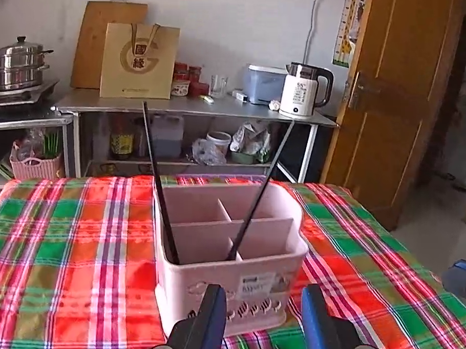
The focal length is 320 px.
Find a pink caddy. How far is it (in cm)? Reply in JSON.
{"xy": [230, 267], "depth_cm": 28.3}
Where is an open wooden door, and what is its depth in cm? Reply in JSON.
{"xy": [397, 59], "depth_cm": 134.6}
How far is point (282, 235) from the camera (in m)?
0.350
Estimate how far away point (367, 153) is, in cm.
159.4
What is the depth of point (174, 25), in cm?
130.0
